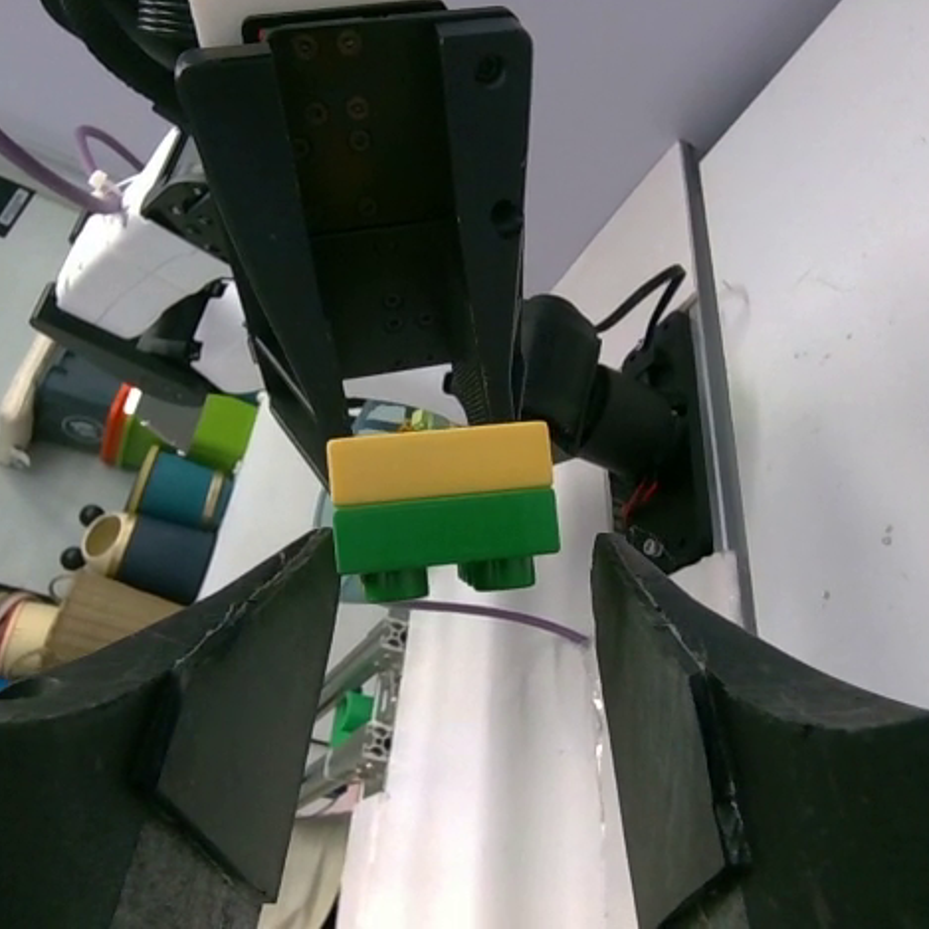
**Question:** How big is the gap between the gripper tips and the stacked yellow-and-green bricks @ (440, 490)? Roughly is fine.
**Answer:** 2 centimeters away.

